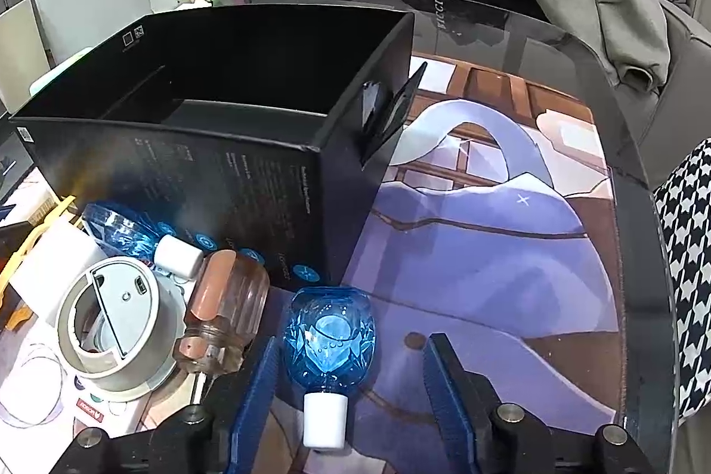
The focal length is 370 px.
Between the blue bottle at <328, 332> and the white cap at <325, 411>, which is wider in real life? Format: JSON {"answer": "blue bottle"}
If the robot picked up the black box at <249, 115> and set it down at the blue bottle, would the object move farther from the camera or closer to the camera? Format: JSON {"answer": "closer"}
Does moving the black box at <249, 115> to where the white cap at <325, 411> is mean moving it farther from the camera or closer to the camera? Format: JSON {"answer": "closer"}
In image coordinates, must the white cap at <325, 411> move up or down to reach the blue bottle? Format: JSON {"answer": "up"}
